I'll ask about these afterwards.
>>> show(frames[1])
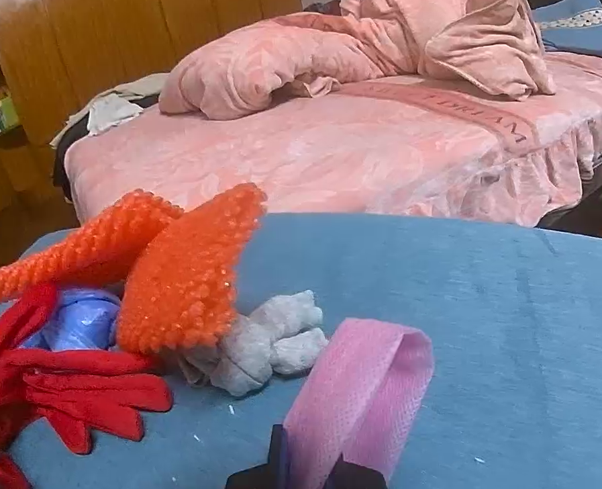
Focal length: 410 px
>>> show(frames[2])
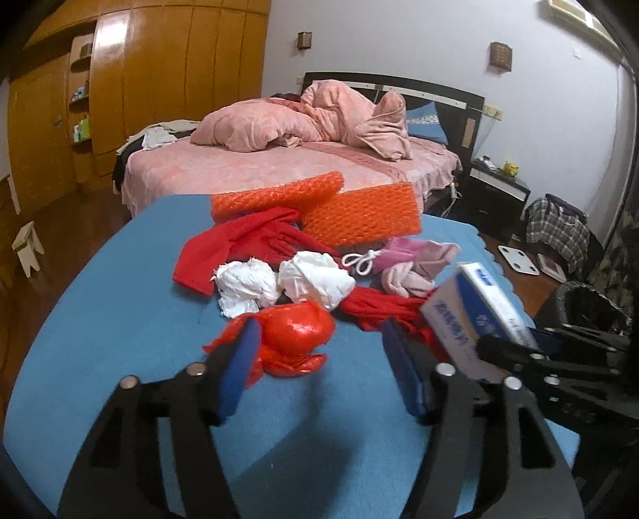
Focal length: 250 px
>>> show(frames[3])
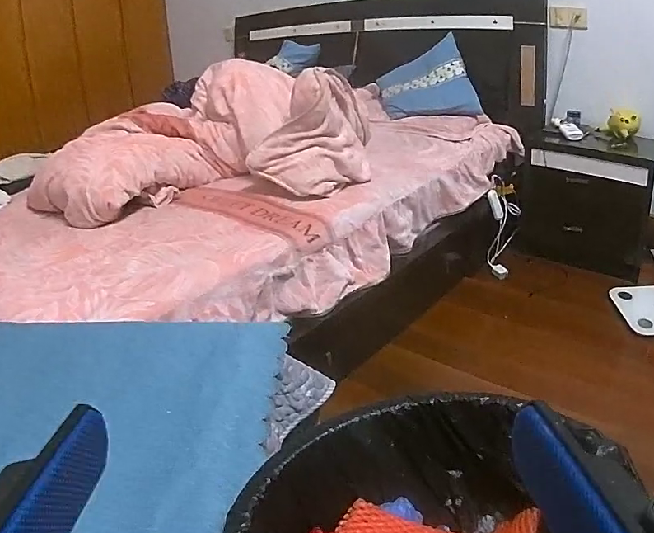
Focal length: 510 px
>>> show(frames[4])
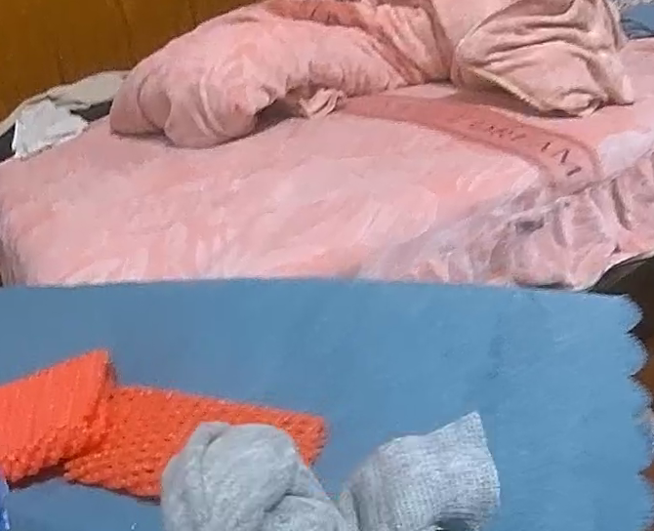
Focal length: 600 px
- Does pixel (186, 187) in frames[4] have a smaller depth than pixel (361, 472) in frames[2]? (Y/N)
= N
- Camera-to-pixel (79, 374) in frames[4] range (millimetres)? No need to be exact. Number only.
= 327
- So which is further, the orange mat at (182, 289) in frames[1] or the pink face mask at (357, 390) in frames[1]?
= orange mat
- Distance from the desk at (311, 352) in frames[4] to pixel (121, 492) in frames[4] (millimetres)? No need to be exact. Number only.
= 138
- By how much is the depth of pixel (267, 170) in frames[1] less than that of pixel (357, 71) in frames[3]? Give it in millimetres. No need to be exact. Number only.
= 1887
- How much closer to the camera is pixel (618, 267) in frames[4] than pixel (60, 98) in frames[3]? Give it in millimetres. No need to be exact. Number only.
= 2146
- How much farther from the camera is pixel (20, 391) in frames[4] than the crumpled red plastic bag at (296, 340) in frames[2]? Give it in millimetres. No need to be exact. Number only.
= 175
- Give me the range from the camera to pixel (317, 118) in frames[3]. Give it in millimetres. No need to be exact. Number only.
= 1277
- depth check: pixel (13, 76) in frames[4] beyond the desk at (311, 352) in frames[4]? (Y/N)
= Y
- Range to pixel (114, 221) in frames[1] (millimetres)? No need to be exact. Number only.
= 202
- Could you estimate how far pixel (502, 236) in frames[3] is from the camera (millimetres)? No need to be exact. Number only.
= 1860
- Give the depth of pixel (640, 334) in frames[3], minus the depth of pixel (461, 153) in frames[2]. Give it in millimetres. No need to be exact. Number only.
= -305
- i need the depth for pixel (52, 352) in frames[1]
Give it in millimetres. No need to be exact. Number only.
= 180
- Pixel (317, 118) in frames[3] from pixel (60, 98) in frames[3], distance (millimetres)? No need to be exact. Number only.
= 2613
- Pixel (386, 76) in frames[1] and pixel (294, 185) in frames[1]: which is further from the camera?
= pixel (386, 76) in frames[1]
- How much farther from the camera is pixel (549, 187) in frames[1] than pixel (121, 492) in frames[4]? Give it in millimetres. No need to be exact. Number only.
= 457
